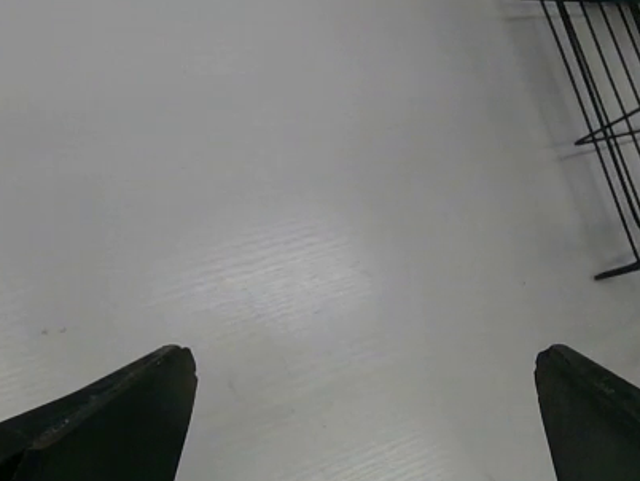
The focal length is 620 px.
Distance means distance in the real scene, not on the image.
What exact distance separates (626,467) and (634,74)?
53.2cm

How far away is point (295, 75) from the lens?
382mm

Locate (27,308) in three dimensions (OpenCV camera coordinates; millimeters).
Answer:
(-129, 31, 289)

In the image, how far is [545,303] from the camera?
418 millimetres

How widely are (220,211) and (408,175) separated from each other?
0.12 meters

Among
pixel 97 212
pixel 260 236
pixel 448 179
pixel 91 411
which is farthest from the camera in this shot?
pixel 448 179

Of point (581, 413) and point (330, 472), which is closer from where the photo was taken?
point (581, 413)

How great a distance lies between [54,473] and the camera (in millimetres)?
89

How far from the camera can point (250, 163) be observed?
0.35 m

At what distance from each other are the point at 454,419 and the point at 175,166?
0.703 ft

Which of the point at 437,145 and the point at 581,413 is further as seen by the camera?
the point at 437,145

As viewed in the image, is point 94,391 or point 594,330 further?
point 594,330

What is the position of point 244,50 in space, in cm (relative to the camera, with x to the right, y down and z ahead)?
(-4.2, -10.9, 37.2)

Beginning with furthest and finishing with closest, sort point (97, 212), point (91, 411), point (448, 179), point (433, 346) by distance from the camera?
point (448, 179)
point (433, 346)
point (97, 212)
point (91, 411)

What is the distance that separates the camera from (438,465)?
351 mm

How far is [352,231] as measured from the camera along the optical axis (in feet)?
1.21

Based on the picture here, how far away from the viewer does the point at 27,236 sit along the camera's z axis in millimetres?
298

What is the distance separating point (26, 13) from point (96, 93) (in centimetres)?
4.8

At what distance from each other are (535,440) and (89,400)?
0.34 metres

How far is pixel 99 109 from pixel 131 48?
39 millimetres

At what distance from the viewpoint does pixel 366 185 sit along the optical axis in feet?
1.25

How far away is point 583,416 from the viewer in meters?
0.11

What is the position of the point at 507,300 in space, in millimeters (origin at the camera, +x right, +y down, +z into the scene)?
(125, 40, 403)
